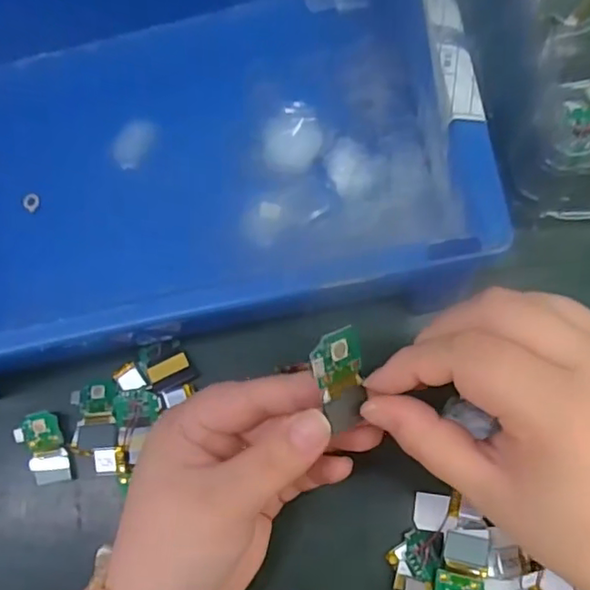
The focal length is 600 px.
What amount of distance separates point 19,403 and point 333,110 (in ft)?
0.76

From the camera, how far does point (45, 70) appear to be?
38.2cm

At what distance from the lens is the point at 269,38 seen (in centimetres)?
37.3

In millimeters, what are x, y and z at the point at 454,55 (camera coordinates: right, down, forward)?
(69, -99, 286)

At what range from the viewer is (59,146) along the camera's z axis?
1.184 feet

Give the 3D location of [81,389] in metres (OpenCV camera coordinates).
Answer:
(-0.117, 0.053, 0.323)

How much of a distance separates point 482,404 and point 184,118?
239 millimetres

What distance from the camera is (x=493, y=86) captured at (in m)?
0.32

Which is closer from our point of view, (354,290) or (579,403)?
(579,403)

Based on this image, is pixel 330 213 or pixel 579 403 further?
pixel 330 213

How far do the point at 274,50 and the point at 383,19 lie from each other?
62 millimetres

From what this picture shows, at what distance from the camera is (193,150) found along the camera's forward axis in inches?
13.62

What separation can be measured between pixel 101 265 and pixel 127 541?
151 millimetres

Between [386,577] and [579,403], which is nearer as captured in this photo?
[579,403]

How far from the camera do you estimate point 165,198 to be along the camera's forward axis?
336 mm

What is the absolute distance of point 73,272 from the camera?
0.33m

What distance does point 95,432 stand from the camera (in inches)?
12.23

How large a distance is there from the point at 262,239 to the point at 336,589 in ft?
0.60

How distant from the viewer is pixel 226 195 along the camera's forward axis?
0.33 meters

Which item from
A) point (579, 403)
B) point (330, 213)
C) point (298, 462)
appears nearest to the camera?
point (579, 403)

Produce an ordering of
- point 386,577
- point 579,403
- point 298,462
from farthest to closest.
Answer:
1. point 386,577
2. point 298,462
3. point 579,403

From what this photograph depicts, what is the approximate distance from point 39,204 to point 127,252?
6.4 cm

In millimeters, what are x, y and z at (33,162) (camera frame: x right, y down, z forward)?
(-147, -70, 359)
